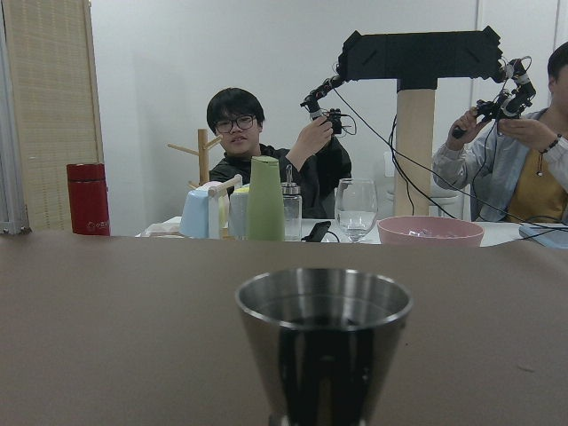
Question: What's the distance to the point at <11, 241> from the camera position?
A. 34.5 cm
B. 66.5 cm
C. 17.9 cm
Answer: B

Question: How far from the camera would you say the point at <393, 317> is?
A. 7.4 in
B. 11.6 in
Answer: A

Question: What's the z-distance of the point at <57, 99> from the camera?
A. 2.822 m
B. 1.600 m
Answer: B

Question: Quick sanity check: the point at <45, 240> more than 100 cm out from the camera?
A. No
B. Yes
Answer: A

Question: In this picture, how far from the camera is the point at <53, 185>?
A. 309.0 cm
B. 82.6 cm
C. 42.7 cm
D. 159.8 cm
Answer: D

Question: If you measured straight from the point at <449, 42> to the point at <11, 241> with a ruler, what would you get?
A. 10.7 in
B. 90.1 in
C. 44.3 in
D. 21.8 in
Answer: C

